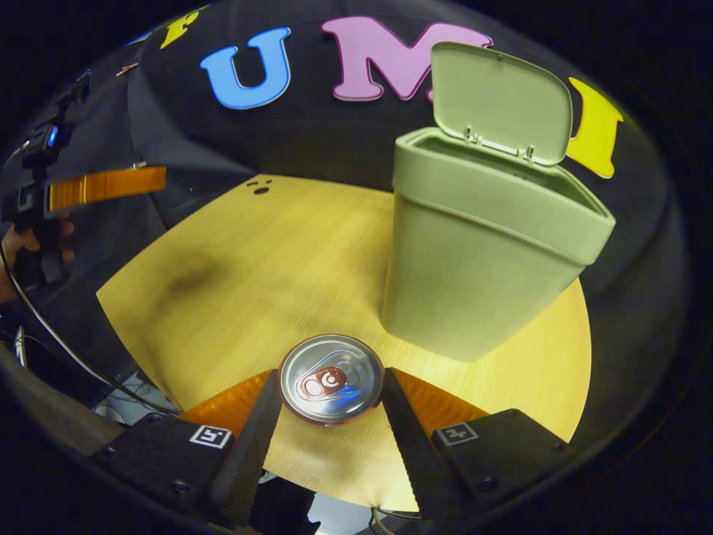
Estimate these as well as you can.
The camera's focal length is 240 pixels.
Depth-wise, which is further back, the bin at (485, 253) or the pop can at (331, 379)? the bin
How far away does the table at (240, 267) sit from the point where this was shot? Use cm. 42.0 centimeters
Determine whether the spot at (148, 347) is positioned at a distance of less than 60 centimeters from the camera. yes
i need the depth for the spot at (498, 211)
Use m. 0.139 meters
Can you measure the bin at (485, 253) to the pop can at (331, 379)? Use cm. 14.8 centimeters
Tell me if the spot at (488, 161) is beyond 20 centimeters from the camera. yes
